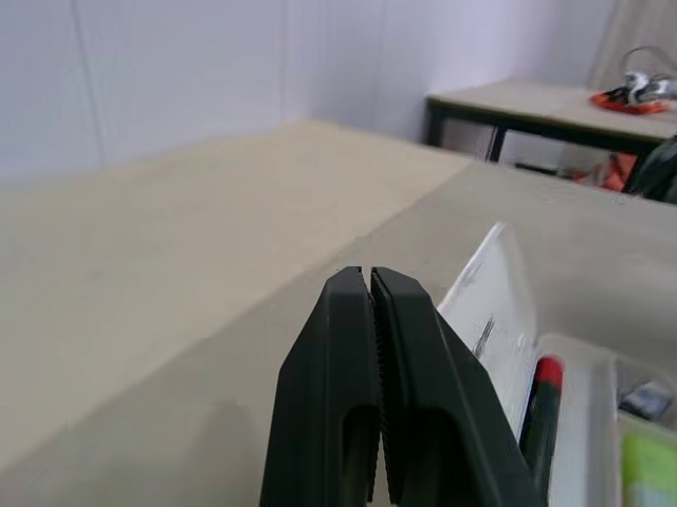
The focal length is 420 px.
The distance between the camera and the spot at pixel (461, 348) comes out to 2.7 inches.
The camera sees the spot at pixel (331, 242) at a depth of 16.7 inches.
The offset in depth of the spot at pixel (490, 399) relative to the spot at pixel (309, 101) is -30.6 inches.
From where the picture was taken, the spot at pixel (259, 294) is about 13.0 inches away.
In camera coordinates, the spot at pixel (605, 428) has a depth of 9.4 inches.
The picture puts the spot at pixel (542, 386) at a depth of 9.7 inches.
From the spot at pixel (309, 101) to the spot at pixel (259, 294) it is 24.1 inches.
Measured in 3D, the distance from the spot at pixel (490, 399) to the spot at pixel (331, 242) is 14.4 inches.
